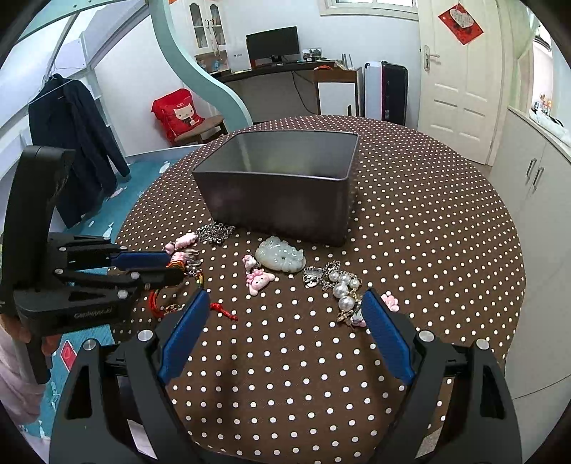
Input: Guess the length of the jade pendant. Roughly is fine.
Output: 44 mm.
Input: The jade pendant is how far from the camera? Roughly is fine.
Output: 184 mm.
